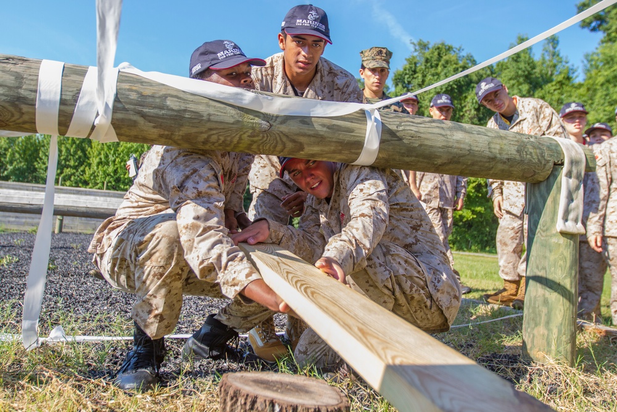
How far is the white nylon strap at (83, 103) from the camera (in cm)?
212.7
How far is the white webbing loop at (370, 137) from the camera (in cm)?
256.8
